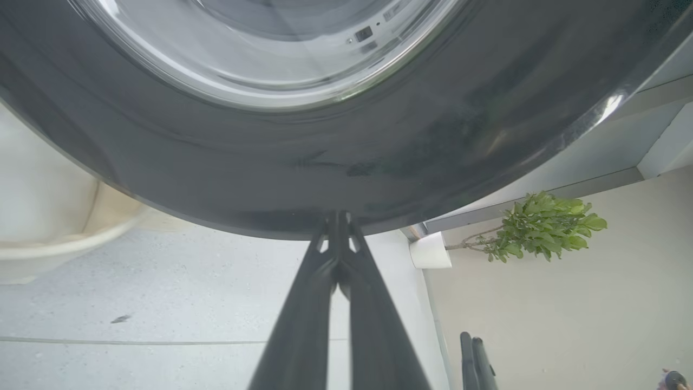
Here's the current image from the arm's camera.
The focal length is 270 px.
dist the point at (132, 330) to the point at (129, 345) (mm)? 24 millimetres
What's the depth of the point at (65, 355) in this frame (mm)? 355 millimetres
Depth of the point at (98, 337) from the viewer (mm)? 398 millimetres
